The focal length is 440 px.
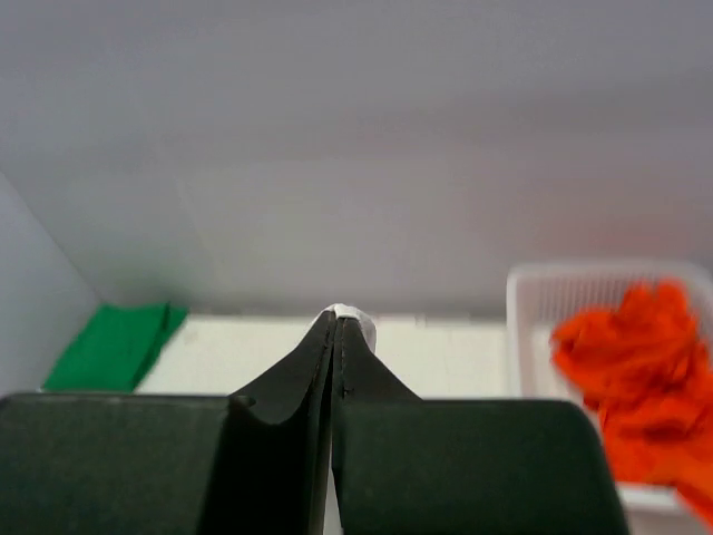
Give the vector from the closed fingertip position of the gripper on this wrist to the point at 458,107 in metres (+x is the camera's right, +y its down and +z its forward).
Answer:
(0.135, -0.228, 0.401)

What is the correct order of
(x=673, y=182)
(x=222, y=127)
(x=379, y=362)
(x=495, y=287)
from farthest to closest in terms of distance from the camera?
(x=495, y=287) → (x=222, y=127) → (x=673, y=182) → (x=379, y=362)

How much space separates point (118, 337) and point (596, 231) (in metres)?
0.874

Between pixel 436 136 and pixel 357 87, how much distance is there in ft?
0.400

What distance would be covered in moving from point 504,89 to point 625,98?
0.137 metres

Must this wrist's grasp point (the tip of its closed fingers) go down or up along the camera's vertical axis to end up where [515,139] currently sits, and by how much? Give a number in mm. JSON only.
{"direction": "up", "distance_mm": 190}

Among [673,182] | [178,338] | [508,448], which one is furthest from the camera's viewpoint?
[178,338]

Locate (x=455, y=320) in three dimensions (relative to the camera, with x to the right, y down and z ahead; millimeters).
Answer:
(173, 81, 770)

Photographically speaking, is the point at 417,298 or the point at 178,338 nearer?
the point at 417,298

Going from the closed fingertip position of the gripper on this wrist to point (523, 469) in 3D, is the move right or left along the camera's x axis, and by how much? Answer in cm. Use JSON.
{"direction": "right", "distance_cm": 1.8}

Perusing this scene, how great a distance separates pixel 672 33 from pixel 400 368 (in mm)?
544

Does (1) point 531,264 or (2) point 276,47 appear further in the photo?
(1) point 531,264

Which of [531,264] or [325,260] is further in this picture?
[325,260]

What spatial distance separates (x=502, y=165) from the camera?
1.922 ft

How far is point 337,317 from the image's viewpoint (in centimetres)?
13.8

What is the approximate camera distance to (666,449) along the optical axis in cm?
49.2

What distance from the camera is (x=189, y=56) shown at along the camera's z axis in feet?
1.927

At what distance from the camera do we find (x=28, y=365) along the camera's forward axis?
869mm

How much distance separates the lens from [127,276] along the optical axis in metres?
0.938

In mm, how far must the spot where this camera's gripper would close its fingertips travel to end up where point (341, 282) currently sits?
647

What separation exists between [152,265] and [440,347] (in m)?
0.600

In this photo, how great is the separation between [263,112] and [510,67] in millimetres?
331

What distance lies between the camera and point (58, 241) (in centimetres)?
91.6

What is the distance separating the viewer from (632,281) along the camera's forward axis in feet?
2.071

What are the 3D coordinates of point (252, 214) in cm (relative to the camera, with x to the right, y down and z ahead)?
(-17.8, -10.1, 74.2)

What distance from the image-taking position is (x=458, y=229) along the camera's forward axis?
66.6cm

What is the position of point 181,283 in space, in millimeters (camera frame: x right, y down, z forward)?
(-367, 20, 907)
